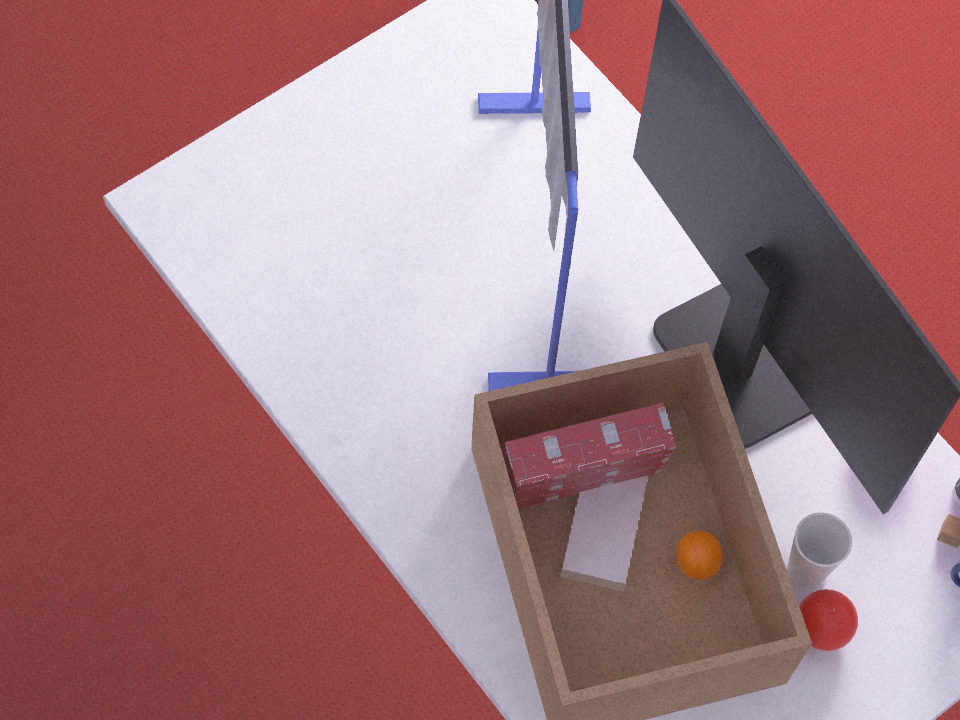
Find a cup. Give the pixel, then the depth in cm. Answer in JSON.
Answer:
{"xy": [818, 548], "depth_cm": 237.3}

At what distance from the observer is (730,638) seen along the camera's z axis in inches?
92.03

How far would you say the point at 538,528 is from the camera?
239.4 cm

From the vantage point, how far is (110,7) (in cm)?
365.0

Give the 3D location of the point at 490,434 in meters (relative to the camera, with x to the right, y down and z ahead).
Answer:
(0.013, 0.090, 2.267)

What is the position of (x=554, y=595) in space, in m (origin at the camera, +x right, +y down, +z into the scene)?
(0.094, 0.296, 2.356)

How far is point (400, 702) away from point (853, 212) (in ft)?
4.11

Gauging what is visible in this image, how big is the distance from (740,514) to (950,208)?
140.7 centimetres

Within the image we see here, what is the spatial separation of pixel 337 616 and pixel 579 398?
37.03 inches

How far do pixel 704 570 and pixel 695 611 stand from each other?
6.0 cm

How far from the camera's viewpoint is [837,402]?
7.469ft

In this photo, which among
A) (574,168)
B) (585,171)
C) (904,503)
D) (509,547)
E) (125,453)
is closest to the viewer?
(574,168)

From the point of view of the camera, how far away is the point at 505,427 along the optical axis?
2.37 meters

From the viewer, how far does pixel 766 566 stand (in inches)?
88.06

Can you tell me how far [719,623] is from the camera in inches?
92.35

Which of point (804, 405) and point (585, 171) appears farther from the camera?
point (585, 171)

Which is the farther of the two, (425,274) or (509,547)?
(425,274)

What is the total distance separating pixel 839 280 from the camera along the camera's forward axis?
6.946ft
